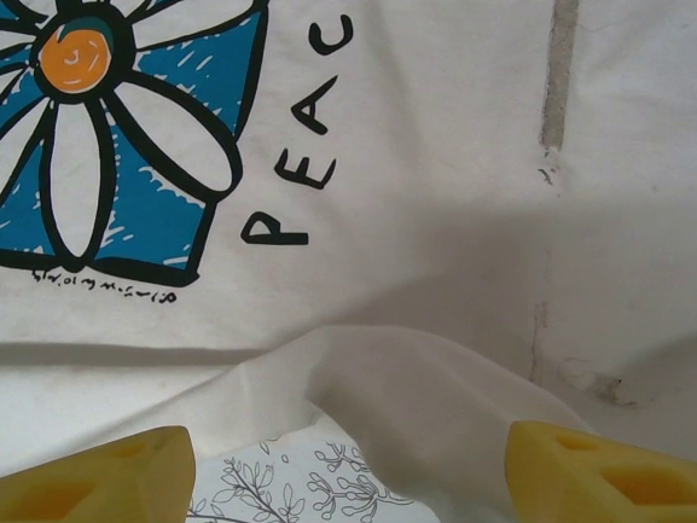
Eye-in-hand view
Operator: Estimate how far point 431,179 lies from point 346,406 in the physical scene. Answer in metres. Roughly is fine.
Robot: 0.09
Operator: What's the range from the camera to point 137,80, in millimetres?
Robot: 230
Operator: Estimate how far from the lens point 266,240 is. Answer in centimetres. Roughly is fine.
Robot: 19
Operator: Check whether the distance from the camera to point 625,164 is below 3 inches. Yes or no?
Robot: No.
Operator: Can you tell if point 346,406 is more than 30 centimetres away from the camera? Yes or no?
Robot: No.
